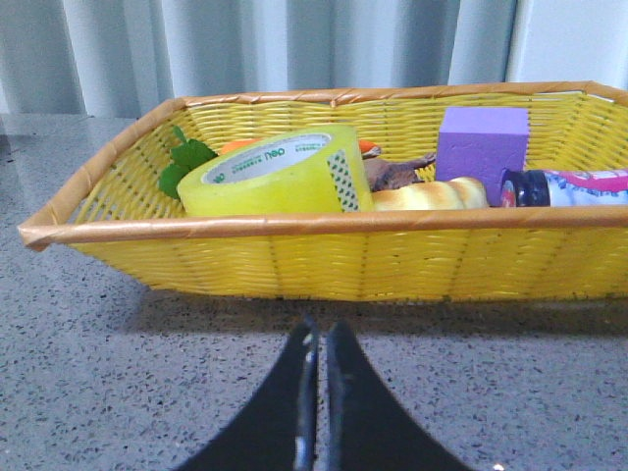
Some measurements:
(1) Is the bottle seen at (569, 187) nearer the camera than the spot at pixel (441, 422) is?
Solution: nope
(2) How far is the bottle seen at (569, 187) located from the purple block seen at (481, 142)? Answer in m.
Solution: 0.083 m
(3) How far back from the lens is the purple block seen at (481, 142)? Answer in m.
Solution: 0.350 m
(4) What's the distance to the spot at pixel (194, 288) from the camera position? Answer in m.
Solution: 0.268 m
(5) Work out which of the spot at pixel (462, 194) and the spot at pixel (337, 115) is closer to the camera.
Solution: the spot at pixel (462, 194)
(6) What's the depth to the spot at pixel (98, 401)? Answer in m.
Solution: 0.212 m
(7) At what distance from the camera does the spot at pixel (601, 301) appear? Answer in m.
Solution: 0.268 m
